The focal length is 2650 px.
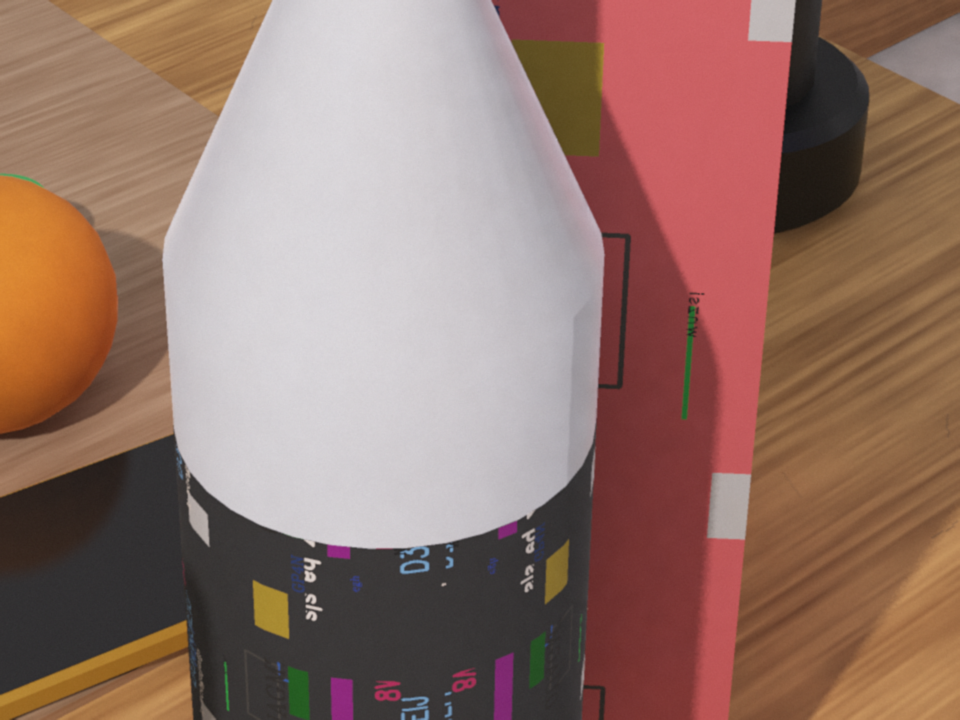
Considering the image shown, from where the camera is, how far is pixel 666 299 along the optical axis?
0.509 m

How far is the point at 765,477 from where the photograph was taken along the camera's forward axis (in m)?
0.708

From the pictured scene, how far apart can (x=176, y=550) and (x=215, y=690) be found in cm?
17.6

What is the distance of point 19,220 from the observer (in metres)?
0.683

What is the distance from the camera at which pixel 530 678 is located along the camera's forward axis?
1.576 ft

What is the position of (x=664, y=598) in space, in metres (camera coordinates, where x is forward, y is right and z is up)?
(0.553, 0.038, -0.050)

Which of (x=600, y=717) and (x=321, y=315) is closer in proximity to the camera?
(x=321, y=315)

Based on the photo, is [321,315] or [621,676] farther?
[621,676]

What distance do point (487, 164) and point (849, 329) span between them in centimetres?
35.5

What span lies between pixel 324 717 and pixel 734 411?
0.352ft

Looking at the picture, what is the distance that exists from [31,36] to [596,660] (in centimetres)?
41.0

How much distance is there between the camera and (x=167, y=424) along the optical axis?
0.718m

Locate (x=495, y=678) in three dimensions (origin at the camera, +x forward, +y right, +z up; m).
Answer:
(0.473, 0.003, -0.057)

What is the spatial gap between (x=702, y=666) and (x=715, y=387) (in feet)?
0.241

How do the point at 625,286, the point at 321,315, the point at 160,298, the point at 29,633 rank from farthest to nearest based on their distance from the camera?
the point at 160,298 → the point at 29,633 → the point at 625,286 → the point at 321,315

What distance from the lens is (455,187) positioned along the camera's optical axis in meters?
0.423

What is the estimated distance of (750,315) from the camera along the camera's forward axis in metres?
0.510

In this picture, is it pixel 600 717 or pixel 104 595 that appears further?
pixel 104 595

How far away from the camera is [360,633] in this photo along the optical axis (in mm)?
459

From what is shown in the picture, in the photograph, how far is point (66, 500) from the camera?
678 mm

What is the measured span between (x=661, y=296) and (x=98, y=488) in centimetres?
22.3

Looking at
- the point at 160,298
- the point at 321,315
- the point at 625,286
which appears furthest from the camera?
the point at 160,298

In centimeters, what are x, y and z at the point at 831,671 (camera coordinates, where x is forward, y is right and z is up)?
(64.6, 8.6, -7.6)
